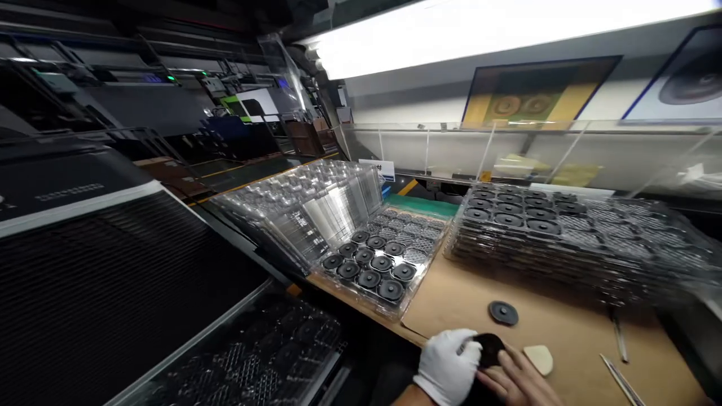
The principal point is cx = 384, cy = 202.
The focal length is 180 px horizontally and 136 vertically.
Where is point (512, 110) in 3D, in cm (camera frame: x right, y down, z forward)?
(39.7, -37.9, 56.2)

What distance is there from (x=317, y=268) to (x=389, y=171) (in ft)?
2.088

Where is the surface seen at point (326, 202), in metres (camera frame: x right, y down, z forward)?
(-0.176, 0.001, 0.549)

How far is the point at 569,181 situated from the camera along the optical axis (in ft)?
1.990

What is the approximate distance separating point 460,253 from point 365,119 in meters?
0.815

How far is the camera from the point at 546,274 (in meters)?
0.476

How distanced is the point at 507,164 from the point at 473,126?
8.39 inches

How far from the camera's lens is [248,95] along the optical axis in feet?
18.511

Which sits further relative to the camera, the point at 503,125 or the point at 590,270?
the point at 503,125

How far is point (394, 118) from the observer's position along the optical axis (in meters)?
0.747

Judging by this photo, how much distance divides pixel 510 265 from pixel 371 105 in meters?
0.961

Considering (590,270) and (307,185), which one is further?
(307,185)

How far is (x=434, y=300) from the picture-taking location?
0.478 m

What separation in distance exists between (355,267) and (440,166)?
2.055 feet

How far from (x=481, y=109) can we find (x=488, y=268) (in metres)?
0.670

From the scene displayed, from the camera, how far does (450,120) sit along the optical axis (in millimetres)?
644

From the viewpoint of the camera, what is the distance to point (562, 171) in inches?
23.33

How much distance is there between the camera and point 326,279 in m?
0.554

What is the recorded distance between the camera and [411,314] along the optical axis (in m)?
0.456

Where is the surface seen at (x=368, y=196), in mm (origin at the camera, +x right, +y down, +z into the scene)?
(-65, -32, 733)
